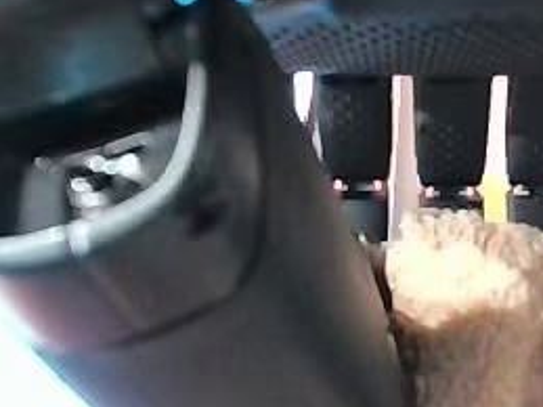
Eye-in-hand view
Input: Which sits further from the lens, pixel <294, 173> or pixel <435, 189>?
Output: pixel <435, 189>
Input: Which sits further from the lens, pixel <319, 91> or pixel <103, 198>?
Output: pixel <319, 91>
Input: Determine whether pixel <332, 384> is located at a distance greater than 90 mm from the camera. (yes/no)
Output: no
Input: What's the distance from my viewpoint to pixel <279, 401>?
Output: 70 mm
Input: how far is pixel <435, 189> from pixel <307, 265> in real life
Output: 106 mm
